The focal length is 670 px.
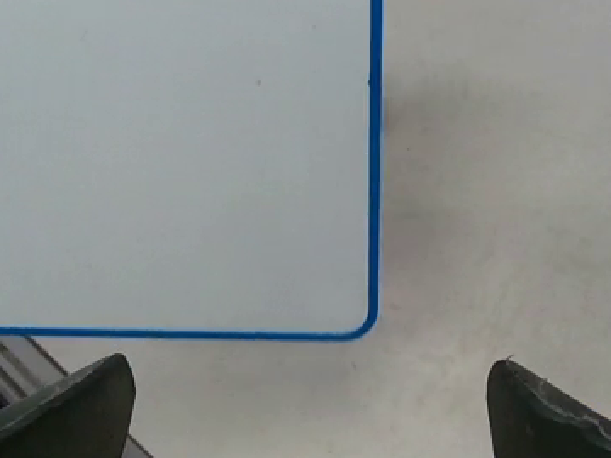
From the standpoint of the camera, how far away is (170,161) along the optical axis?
0.356m

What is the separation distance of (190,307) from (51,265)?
85mm

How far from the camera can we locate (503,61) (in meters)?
0.555

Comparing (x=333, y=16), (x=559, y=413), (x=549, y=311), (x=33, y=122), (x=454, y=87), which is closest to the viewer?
(x=559, y=413)

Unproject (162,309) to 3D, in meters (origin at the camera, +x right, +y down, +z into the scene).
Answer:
(-0.080, 0.046, 0.375)

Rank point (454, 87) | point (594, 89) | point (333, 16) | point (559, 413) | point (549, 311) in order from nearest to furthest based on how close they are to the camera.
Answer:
point (559, 413)
point (333, 16)
point (549, 311)
point (594, 89)
point (454, 87)

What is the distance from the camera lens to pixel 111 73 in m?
0.349

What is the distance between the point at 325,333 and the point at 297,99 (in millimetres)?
125

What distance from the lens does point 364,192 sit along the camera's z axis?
1.124ft

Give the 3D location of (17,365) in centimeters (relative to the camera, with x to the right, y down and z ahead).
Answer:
(-29.6, 14.1, 68.5)

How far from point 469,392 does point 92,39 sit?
0.314 meters

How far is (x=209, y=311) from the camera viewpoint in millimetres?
370

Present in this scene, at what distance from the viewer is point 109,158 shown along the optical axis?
1.188 ft

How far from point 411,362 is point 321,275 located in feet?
0.502

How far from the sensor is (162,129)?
0.352 m

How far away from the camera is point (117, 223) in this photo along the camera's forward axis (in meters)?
0.370

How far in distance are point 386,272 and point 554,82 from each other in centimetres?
19.8

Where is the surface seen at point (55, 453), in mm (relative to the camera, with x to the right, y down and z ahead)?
(-42, 38, 109)

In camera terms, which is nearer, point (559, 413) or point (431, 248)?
point (559, 413)

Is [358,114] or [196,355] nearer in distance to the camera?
[358,114]

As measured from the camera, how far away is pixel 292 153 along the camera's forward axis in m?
0.342

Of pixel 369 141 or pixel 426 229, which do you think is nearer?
pixel 369 141

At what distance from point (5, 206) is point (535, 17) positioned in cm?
43.1
